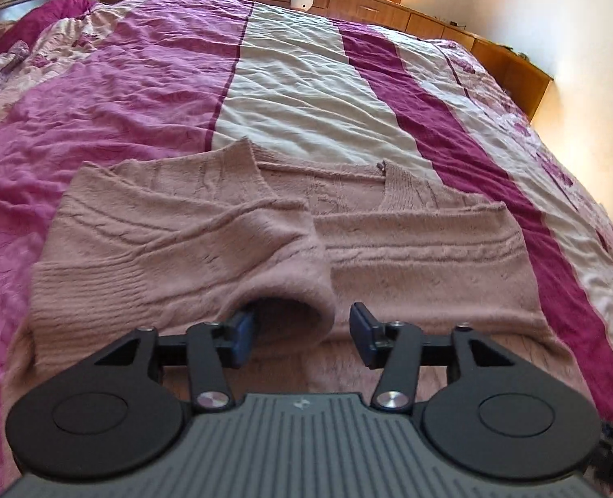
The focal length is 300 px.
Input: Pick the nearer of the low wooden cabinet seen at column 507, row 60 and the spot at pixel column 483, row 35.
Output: The low wooden cabinet seen at column 507, row 60.
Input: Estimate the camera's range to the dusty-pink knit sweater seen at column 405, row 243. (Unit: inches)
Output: 10.2 inches.
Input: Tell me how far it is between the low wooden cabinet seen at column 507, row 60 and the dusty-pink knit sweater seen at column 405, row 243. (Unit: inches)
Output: 91.5 inches.
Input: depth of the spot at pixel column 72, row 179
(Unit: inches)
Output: 8.5 inches.
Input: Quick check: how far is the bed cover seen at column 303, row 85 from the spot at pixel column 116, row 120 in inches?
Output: 12.6 inches.
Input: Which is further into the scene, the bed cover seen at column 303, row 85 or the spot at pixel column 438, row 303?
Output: The bed cover seen at column 303, row 85.
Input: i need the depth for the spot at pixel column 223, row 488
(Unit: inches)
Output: 1.5 inches.
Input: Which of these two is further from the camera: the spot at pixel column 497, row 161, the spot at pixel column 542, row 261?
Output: The spot at pixel column 497, row 161.
